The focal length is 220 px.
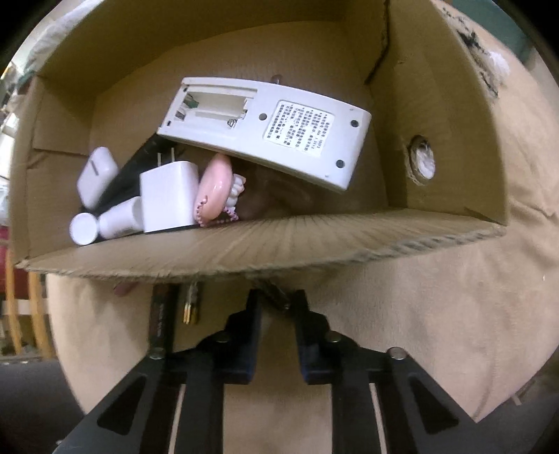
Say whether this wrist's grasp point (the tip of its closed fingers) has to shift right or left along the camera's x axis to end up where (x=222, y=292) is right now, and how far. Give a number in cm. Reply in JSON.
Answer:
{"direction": "left", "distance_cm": 3.6}

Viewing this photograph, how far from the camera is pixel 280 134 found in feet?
0.311

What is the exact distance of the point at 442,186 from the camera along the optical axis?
68mm

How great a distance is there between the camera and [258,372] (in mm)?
118

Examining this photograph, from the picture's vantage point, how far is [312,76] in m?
0.118

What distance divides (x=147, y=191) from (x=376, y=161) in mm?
151

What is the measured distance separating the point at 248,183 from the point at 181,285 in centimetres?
8.2

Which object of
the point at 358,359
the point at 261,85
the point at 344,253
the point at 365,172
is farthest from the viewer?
the point at 365,172

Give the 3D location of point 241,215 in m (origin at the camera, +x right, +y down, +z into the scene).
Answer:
(-0.023, -0.017, 0.132)

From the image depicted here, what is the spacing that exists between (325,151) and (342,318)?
9.2cm

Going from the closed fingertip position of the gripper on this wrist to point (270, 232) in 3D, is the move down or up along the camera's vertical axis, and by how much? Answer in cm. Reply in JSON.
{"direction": "up", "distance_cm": 4.0}

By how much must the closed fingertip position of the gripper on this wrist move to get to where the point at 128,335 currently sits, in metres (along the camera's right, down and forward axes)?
(-0.124, 0.040, 0.004)

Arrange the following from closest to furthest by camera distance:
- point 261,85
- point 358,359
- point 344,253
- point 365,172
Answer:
point 344,253
point 358,359
point 261,85
point 365,172

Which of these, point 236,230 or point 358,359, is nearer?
point 358,359

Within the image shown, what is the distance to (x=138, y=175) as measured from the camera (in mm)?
133

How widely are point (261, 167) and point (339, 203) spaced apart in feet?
0.175

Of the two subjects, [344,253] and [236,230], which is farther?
[236,230]

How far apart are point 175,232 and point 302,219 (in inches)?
2.84

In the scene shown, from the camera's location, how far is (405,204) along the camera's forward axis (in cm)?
10.4

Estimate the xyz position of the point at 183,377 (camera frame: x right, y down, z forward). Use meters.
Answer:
(-0.035, 0.050, 0.062)

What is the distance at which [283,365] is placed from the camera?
117mm

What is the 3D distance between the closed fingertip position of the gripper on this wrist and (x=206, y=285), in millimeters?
49

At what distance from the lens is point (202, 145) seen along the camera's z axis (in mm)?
109

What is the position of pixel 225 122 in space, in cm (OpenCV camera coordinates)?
(-3.0, -6.9, 10.6)

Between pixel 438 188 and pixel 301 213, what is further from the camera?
pixel 301 213

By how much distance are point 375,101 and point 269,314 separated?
0.509 feet

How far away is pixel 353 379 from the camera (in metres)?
0.054
